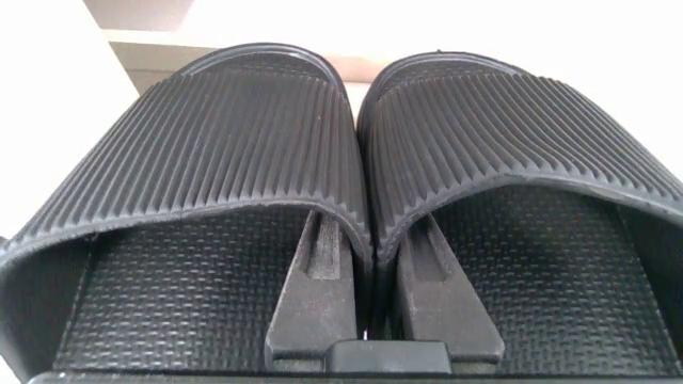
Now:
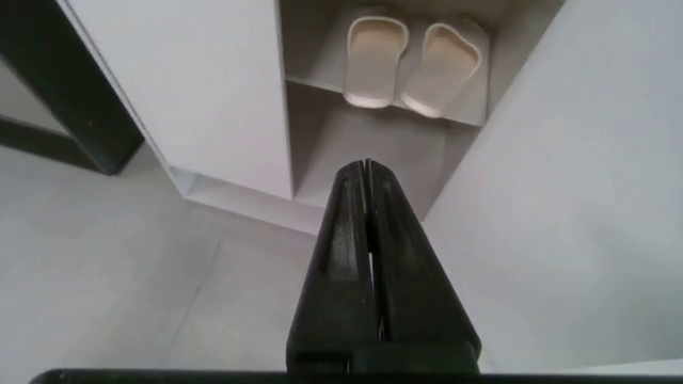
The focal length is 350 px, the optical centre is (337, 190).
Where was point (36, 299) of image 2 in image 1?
out of view
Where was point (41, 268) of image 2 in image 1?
out of view
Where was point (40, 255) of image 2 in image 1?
out of view
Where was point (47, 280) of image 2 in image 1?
out of view
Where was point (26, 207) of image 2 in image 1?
out of view
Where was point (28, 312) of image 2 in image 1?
out of view
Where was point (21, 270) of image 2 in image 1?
out of view
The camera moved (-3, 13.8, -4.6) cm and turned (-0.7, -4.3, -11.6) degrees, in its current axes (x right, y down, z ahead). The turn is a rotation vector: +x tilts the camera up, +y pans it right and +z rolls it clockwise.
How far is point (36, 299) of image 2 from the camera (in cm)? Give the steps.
In image 1: out of view, so can't triangulate
Depth by eye ≈ 69.8 cm
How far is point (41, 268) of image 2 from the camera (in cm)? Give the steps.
In image 1: out of view, so can't triangulate
Depth by eye ≈ 72.9 cm
